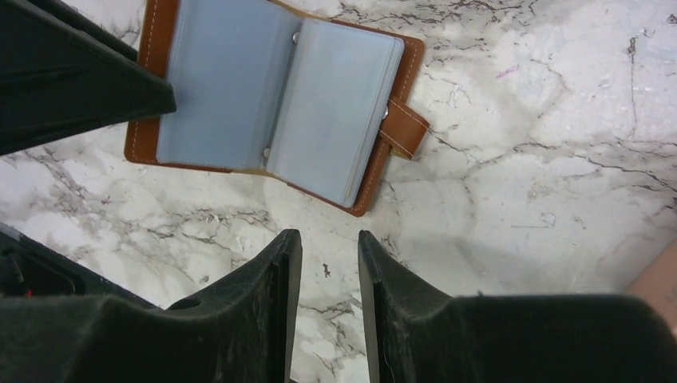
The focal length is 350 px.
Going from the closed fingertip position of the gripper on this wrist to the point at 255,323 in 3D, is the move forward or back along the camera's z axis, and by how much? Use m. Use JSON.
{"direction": "back", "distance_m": 0.077}

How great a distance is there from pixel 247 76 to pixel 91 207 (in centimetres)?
23.3

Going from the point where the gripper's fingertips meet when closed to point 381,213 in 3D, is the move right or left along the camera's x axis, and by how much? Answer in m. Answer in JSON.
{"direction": "right", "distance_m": 0.030}

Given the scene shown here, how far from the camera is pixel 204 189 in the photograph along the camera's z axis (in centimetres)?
26.0

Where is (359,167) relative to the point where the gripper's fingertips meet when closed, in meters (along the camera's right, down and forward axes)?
(0.016, -0.033, 0.046)

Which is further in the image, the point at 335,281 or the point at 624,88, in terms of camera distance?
the point at 335,281

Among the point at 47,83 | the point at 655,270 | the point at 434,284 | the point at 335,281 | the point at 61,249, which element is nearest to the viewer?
the point at 47,83

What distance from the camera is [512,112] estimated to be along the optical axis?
0.570 ft

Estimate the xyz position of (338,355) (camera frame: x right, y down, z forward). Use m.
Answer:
(-0.002, 0.110, 0.235)

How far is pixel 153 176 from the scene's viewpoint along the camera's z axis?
28.0cm

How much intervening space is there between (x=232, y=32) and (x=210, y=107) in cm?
4.0

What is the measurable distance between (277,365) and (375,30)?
0.562ft

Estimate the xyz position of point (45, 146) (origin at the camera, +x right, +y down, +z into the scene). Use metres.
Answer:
(-0.286, -0.046, 0.332)

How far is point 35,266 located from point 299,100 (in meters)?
0.353

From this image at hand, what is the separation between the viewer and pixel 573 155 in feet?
0.545

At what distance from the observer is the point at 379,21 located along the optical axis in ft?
0.634

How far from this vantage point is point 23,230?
368 millimetres

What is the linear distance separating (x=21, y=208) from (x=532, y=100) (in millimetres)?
480

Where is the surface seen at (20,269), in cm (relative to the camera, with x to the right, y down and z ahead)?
(-33.3, 7.9, 35.6)

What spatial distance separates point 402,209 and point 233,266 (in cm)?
13.8

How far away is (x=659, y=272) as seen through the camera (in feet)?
0.498

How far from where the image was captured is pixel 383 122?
190mm

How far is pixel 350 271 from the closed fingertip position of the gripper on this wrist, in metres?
0.080

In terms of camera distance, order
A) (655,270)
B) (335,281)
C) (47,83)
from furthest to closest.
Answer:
(335,281), (655,270), (47,83)

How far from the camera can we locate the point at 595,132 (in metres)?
0.161

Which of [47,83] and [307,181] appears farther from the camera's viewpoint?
[307,181]
